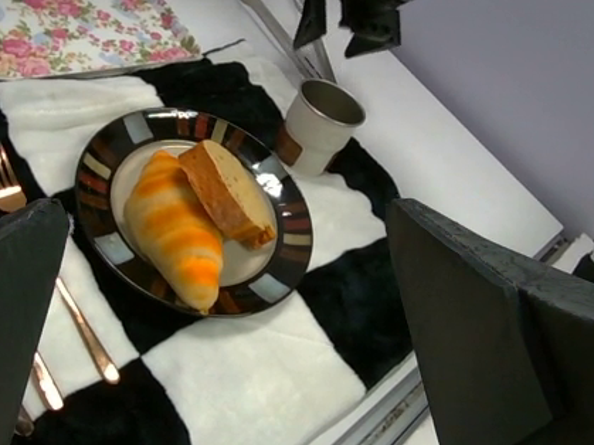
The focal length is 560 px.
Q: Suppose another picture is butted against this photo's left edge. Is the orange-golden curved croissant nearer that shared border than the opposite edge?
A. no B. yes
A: B
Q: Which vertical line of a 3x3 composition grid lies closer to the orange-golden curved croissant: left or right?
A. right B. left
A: B
